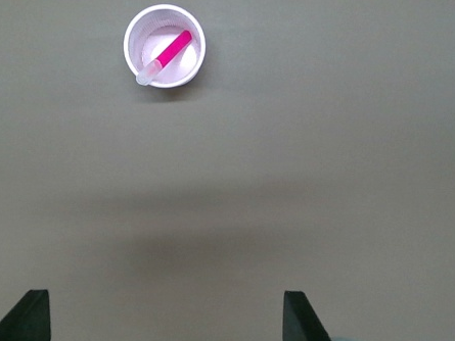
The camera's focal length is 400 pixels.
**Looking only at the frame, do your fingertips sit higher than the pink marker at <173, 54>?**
no

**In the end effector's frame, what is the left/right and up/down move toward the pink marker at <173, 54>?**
left 0.013 m, then up 0.147 m

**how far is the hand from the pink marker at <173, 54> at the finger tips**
0.342 m

